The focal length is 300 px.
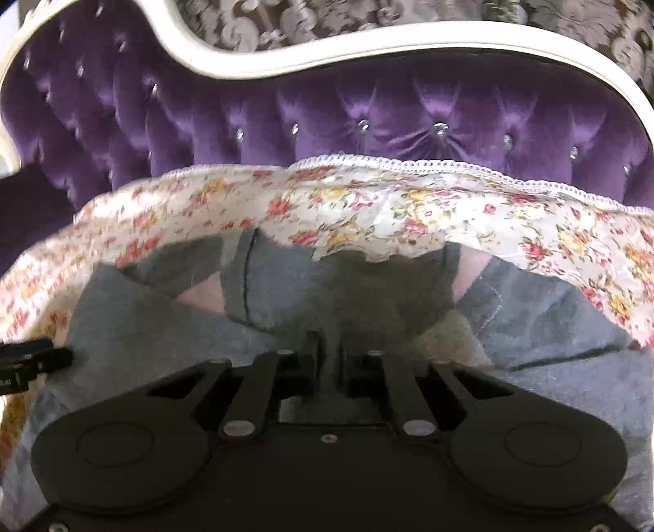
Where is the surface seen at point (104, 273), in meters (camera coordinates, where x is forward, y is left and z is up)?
(0.235, 0.216, -0.002)

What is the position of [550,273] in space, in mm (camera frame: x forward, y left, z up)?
(194, -171, -2)

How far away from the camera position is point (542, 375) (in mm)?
129

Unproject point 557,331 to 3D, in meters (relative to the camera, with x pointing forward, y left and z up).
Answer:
(0.146, -0.137, -0.036)

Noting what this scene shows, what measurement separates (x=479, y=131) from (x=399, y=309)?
252 mm

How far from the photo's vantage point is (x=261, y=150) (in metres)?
0.409

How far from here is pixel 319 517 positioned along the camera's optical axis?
0.036 metres

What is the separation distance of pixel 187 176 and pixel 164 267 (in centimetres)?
19.3

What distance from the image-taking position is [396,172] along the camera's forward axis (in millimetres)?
335

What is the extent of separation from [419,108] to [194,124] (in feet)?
1.093

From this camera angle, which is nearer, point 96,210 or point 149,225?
point 149,225

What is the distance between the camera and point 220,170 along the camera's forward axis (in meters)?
0.392

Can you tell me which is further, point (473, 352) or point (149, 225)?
point (149, 225)

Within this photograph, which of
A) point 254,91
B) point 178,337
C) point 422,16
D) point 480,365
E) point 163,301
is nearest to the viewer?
point 480,365

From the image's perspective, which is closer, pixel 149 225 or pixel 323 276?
pixel 323 276

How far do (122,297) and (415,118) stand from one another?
1.155 feet

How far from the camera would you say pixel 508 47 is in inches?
9.42

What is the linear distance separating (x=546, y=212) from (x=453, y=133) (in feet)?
0.466

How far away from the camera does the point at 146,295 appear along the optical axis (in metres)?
0.212

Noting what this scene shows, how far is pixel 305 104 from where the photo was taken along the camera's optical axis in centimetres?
35.6

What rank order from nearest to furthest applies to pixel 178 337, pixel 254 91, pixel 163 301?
pixel 178 337, pixel 163 301, pixel 254 91

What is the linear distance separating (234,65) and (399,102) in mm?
257

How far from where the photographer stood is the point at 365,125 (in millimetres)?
342
